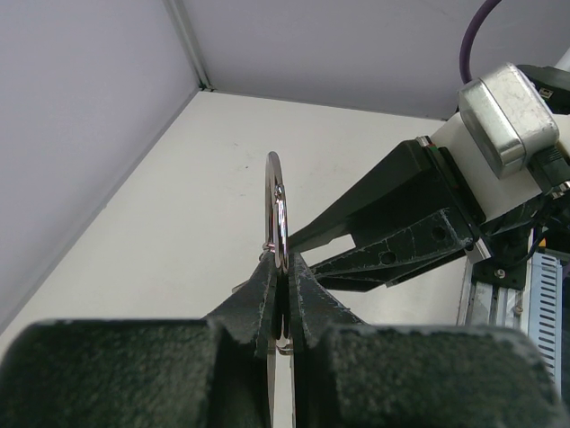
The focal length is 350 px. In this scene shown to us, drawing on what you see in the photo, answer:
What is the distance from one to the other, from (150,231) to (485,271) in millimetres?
591

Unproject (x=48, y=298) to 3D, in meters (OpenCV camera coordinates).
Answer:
(-0.430, 0.155, 0.636)

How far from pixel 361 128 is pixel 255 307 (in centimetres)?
72.2

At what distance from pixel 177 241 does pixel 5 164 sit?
1.002ft

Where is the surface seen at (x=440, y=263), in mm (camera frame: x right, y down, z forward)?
(101, 32, 227)

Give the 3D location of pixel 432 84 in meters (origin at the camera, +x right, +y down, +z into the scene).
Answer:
(0.307, -0.268, 0.728)

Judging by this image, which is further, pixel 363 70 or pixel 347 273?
pixel 363 70

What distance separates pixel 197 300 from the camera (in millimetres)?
585

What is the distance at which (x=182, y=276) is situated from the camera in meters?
0.62

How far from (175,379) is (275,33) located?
861 mm

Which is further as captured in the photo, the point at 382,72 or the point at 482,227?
the point at 382,72

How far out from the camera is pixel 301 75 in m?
0.85

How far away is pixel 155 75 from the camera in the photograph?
83.2 cm

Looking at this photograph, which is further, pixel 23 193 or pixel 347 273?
pixel 23 193

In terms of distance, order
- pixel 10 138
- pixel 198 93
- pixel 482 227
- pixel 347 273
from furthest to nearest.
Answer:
pixel 198 93 → pixel 10 138 → pixel 347 273 → pixel 482 227

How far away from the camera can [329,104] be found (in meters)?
0.87

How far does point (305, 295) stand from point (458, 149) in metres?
0.14

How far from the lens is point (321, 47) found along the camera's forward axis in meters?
0.77

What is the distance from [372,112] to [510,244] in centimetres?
39.4

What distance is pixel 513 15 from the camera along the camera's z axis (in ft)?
1.90

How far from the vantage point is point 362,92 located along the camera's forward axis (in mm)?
811

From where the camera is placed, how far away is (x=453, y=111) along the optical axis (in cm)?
75.4

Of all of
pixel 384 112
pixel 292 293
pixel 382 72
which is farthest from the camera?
pixel 384 112
